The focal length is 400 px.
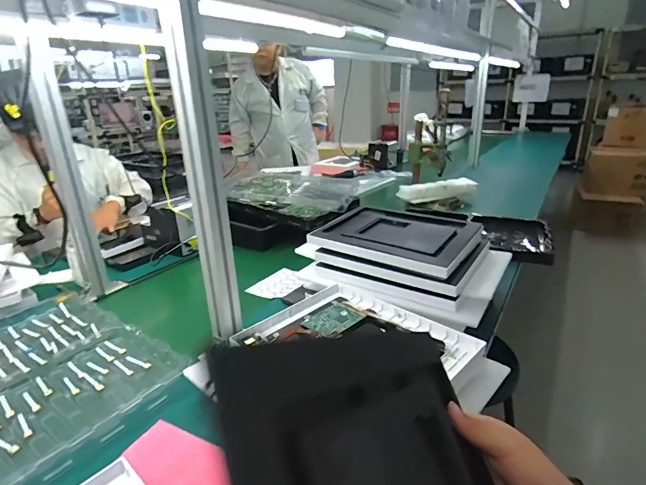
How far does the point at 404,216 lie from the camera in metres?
0.937

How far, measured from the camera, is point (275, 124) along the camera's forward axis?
7.547ft

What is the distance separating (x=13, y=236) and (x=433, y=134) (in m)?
1.463

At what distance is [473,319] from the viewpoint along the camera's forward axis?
0.685 meters

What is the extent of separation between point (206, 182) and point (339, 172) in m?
1.522

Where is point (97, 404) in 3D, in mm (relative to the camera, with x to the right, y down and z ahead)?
(-345, 249, 610)

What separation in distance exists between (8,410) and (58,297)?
0.333 m

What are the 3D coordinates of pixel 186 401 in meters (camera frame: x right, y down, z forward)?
(-0.217, 0.251, 0.633)

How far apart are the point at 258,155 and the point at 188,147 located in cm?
177.6

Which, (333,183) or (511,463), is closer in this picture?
(511,463)

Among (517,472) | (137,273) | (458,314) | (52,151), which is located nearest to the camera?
(517,472)

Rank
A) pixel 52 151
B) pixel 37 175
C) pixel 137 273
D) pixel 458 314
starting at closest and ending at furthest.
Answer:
1. pixel 458 314
2. pixel 52 151
3. pixel 137 273
4. pixel 37 175

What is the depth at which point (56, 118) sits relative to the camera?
821mm

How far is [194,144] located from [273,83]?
180.0cm

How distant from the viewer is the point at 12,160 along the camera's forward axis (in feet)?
4.227

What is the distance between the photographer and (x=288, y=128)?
229.9 centimetres

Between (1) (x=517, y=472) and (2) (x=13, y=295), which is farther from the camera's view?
(2) (x=13, y=295)

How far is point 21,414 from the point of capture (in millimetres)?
601

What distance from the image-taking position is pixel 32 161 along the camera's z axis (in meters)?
1.321

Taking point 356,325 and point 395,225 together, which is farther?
point 395,225

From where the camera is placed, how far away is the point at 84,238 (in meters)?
0.902

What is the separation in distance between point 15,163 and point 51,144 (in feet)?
2.102

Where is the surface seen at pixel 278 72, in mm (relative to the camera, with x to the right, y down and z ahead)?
(-246, -943, 2209)
